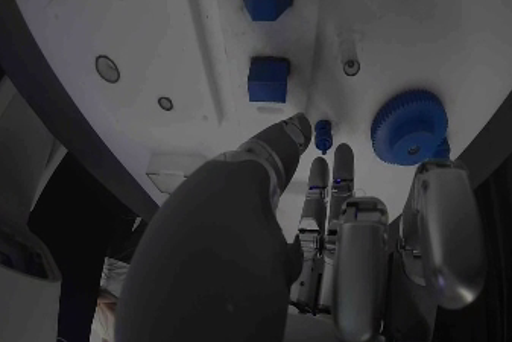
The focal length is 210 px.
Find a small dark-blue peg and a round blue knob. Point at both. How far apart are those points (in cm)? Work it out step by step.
Small dark-blue peg: pixel (322, 136), depth ≈ 15.0 cm
Round blue knob: pixel (410, 125), depth ≈ 12.5 cm
Gap in the image plane ≈ 6.1 cm
Depth gap = 15.0 - 12.5 = 2.5 cm
Straight-line distance = sqrt(gap in the image plane^2 + depth gap^2) = sqrt(6.1^2 + 2.5^2) = 6.6 cm
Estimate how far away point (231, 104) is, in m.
0.149
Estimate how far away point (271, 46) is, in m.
0.104
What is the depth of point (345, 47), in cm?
10.5
